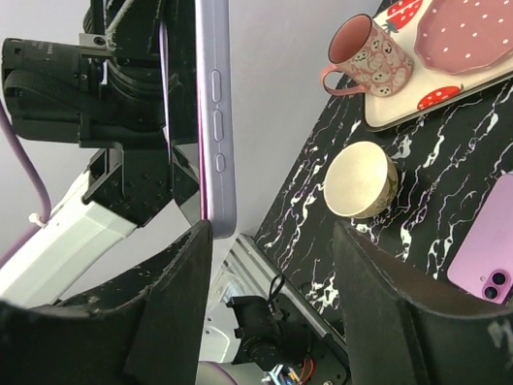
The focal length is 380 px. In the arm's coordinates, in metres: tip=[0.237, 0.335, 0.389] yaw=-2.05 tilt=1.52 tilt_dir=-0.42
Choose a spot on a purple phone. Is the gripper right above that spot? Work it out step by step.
Purple phone: at (509, 225)
Spot straight below the gripper: (272, 230)
Error right in the image: about -0.010 m (measured in the arm's xy plane; from this camera angle, the point appears right of the landing spot)
Error up in the image: about 0.136 m
Image right, in the arm's axes = (cos(yaw), sin(yaw)) = (cos(-2.05), sin(-2.05)) = (-0.461, -0.887)
Image up, in the arm's axes = (-sin(yaw), cos(yaw)) = (0.887, -0.461)
Move = error right * image right + error up * image up = -0.010 * (-0.461, -0.887) + 0.136 * (0.887, -0.461) = (0.125, -0.054) m
Target = tip + move = (0.237, 0.335) + (0.125, -0.054) = (0.362, 0.281) m
Length of the move = sqrt(0.125^2 + (-0.054)^2) = 0.136 m
Lined up (within 0.02 m)? 0.136 >= 0.02, so no
